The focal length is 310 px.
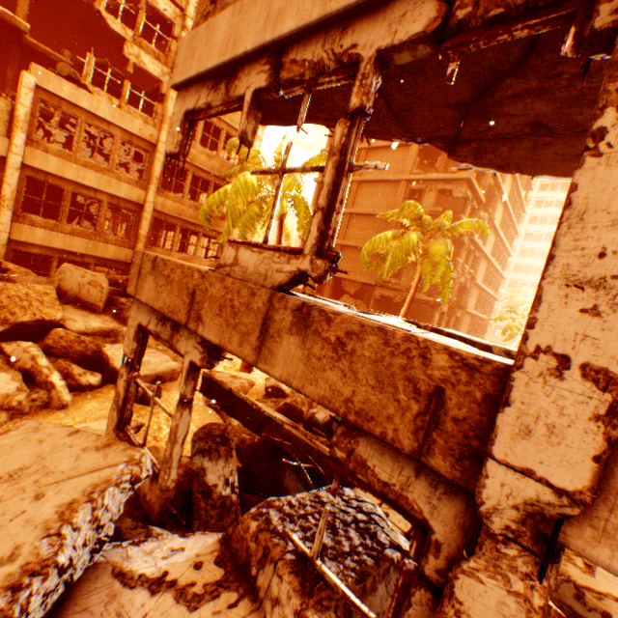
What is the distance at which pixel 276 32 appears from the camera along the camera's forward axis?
2.97 meters

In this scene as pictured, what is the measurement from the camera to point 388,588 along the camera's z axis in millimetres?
2422

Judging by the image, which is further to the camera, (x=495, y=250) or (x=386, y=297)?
(x=495, y=250)

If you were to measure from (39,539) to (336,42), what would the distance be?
4.52 metres

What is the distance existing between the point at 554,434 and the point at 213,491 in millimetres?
3901

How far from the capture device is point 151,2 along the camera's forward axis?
548 inches

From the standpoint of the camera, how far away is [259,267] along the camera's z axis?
9.58 ft

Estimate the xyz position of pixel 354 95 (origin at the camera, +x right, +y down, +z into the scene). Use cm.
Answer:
(36, -168, 243)

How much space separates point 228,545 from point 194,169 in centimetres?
1822

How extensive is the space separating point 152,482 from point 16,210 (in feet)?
46.9

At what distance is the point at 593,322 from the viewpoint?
4.27ft

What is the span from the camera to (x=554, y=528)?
53.3 inches

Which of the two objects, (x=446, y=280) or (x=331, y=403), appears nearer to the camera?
(x=331, y=403)

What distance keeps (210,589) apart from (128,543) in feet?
3.08

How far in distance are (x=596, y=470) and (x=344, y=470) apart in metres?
1.42

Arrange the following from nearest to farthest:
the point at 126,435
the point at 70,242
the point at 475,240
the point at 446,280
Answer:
the point at 126,435 < the point at 70,242 < the point at 446,280 < the point at 475,240

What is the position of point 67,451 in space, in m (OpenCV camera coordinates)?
(-2.36, 1.39, 3.01)

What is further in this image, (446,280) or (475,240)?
(475,240)

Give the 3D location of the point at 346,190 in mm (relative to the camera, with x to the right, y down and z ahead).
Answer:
(302, -961, 2510)

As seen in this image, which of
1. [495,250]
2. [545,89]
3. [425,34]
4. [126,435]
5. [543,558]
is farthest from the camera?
[495,250]

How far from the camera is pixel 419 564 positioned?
5.91 ft

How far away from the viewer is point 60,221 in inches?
530

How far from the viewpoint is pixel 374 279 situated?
1083 inches
